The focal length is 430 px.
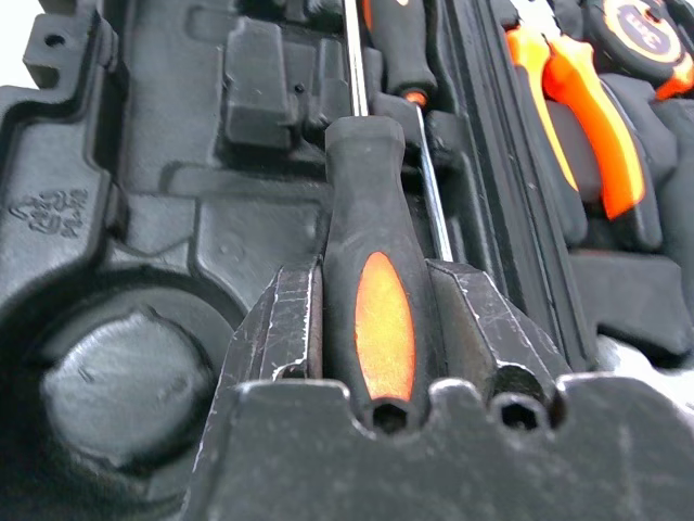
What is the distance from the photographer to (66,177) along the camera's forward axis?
0.107m

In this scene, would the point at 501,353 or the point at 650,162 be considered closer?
the point at 501,353

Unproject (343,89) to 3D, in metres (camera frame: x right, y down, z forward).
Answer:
(0.000, -0.057, 0.144)

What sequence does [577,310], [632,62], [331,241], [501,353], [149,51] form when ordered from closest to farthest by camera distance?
[501,353] < [331,241] < [577,310] < [149,51] < [632,62]

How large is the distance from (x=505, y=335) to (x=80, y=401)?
0.088 m

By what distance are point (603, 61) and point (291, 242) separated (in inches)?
7.05

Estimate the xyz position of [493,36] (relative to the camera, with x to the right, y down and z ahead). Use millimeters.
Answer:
(60, -89, 172)

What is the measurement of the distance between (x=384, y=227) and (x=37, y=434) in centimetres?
8.5

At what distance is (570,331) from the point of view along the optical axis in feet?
0.407

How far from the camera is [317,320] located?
0.077 meters

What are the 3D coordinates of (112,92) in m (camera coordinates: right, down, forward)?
(-0.070, -0.050, 0.129)

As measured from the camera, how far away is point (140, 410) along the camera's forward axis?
0.309 feet

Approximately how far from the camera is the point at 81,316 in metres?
0.101

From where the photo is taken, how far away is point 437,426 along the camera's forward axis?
49 mm

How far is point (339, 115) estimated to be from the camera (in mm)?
139

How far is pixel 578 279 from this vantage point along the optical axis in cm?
13.7

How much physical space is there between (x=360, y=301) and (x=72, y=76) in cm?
9.9

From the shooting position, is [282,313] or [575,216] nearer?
[282,313]

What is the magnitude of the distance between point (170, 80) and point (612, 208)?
6.67 inches

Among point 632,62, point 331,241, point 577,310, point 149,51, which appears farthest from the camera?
point 632,62

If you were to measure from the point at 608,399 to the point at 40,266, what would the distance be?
0.111 metres

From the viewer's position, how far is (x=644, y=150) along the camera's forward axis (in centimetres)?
17.2
